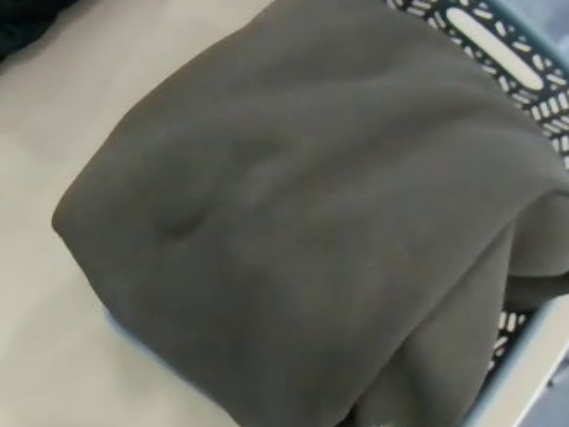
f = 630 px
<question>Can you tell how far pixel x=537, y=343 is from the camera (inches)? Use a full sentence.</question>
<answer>From the viewpoint of this photo, pixel x=537, y=343 is 19.5 in away.</answer>
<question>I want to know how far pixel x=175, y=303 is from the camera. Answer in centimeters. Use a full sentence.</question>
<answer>Pixel x=175, y=303 is at a depth of 28.0 cm.</answer>
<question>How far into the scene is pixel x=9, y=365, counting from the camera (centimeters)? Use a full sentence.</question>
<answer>Along the camera's viewing axis, pixel x=9, y=365 is 43.2 cm out.</answer>
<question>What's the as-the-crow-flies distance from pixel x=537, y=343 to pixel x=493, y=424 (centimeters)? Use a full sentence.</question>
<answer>A string stretched from pixel x=537, y=343 to pixel x=493, y=424 would measure 7.7 cm.</answer>
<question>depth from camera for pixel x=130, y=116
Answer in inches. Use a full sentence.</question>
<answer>Relative to the camera, pixel x=130, y=116 sits at a depth of 11.8 in.</answer>
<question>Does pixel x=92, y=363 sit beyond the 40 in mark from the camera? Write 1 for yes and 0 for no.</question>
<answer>0</answer>
